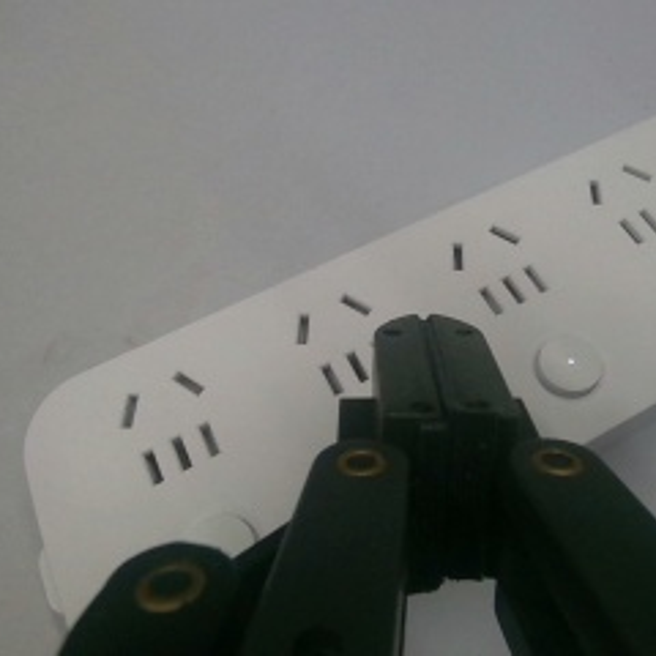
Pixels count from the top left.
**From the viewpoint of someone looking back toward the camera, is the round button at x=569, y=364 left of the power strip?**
Yes

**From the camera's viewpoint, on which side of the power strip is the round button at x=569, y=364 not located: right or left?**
Left

